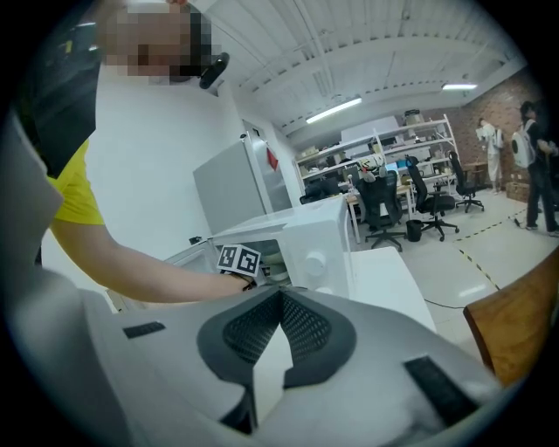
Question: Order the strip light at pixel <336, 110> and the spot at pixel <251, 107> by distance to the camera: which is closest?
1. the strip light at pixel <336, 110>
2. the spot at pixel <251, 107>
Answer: 2

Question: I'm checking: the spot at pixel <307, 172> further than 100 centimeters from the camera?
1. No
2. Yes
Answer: 2

